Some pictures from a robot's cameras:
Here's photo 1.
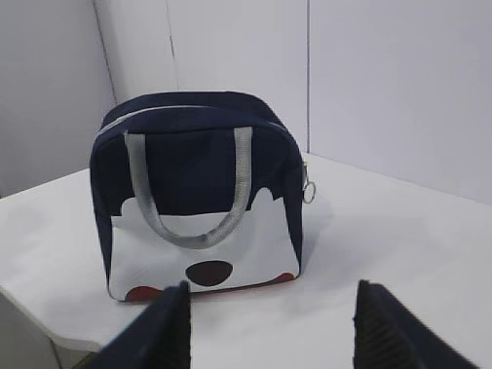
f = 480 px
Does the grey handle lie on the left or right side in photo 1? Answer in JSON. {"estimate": "left"}
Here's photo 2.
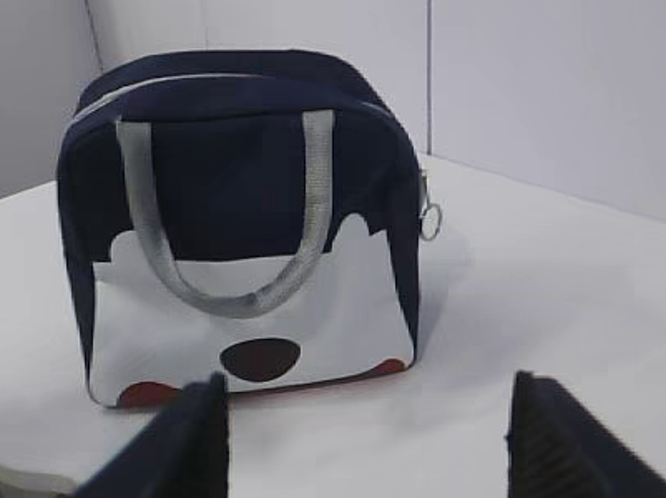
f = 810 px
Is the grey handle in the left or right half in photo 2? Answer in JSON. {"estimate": "left"}
